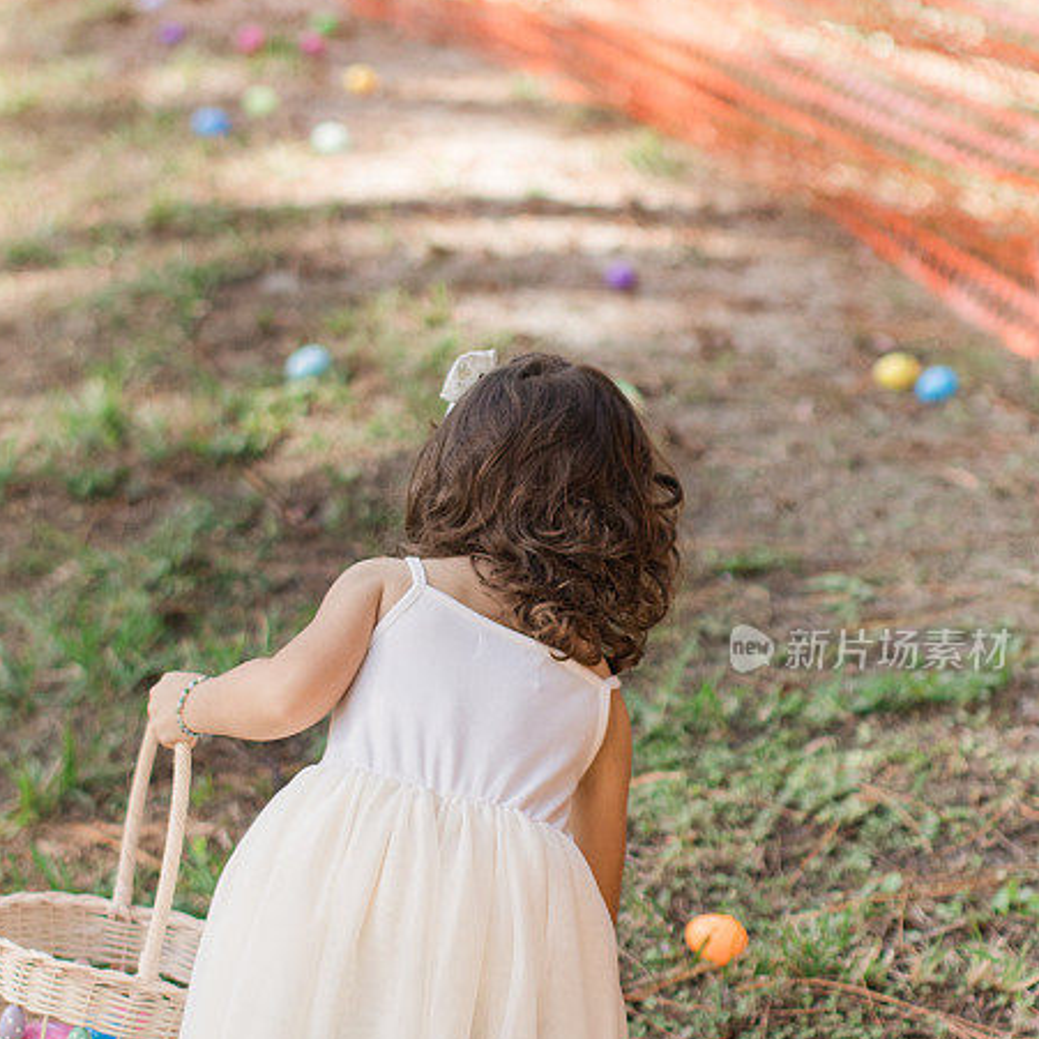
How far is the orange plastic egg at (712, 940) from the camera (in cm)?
285.4
